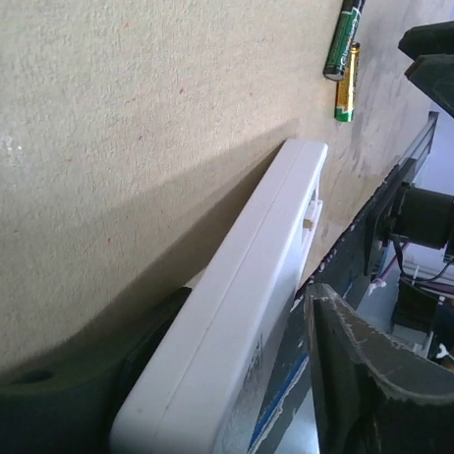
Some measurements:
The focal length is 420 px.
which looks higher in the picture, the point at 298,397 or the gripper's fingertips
The gripper's fingertips.
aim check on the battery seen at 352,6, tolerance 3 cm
No.
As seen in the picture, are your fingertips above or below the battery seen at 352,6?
Below.
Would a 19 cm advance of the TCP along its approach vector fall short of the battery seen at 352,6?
No.
